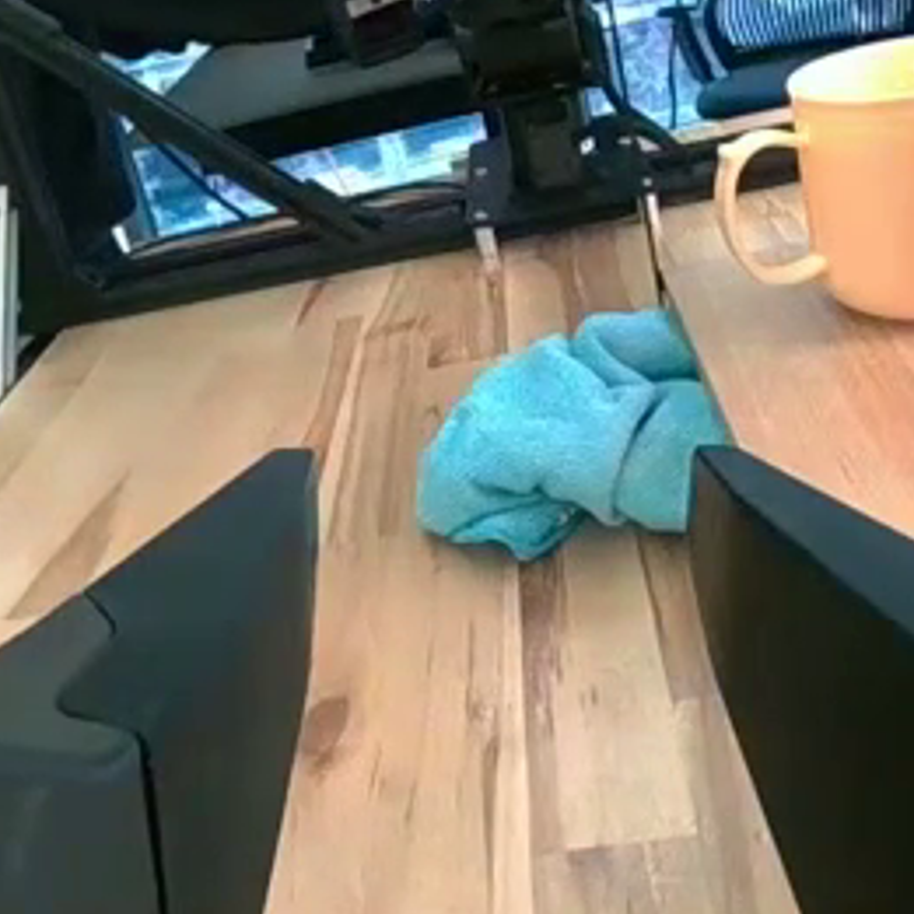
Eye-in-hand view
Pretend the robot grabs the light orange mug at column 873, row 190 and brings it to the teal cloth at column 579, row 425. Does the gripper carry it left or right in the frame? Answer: left
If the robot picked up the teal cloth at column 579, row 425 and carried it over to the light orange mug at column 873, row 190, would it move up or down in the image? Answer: up
